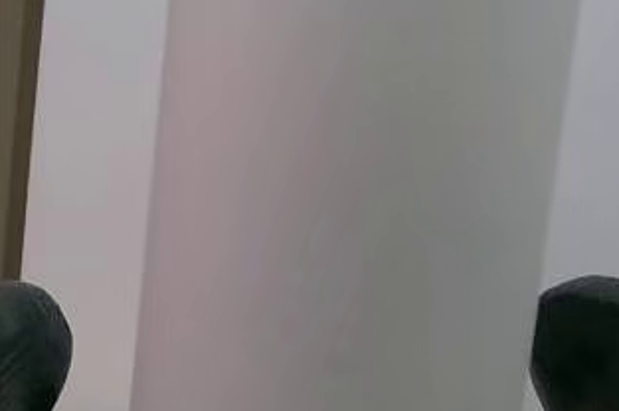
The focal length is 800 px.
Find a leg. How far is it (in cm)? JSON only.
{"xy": [353, 244], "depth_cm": 7.1}
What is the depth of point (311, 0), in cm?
6.9
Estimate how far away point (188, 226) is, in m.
0.074
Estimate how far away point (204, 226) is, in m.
0.073
